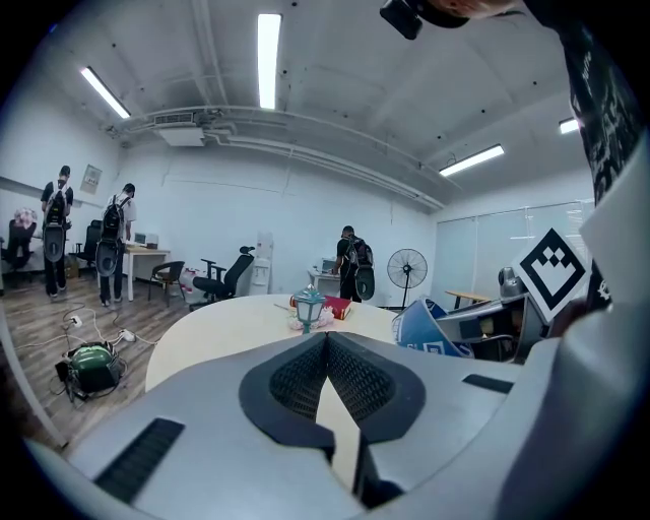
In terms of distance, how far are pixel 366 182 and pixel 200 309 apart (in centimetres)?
381.8

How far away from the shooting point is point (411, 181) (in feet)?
11.018

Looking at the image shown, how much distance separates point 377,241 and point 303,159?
233.9 cm

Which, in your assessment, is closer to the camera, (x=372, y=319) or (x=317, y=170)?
(x=372, y=319)

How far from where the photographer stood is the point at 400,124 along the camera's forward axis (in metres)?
2.299

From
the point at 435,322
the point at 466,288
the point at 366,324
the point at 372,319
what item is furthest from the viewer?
the point at 466,288

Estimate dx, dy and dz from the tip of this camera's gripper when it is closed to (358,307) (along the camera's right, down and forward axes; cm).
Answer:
(19.1, 22.5, 75.8)

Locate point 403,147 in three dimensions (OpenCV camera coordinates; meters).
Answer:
(1.864, -2.628, 2.899)

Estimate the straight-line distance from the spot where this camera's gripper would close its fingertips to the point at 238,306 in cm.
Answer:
65.1

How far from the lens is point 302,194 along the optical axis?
9.673 feet

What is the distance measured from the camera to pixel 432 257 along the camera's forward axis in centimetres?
395.8

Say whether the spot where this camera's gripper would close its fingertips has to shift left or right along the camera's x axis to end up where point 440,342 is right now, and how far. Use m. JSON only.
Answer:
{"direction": "right", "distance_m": 0.091}

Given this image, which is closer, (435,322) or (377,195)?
(435,322)

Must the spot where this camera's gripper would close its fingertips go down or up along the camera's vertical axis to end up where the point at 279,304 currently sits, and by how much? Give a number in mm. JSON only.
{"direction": "down", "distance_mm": 171}

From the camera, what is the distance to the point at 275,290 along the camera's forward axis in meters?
2.817

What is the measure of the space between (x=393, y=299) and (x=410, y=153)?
142.25 inches

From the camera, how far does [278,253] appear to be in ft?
9.295

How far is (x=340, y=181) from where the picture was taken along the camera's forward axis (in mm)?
3182

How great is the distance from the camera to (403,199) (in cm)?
368.4

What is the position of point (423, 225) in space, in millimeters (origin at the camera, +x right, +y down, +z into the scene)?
(2804, -960, 3878)

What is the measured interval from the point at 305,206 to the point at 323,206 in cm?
38.1

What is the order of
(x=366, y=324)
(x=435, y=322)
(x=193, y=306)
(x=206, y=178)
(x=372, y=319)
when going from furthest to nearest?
(x=206, y=178)
(x=193, y=306)
(x=372, y=319)
(x=366, y=324)
(x=435, y=322)

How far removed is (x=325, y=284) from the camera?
8.935 ft

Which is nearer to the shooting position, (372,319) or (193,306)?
(372,319)

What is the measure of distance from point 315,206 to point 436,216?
3.497m

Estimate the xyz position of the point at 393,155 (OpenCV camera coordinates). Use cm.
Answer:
(150.2, -225.1, 279.4)

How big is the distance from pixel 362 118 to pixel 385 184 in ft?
4.803
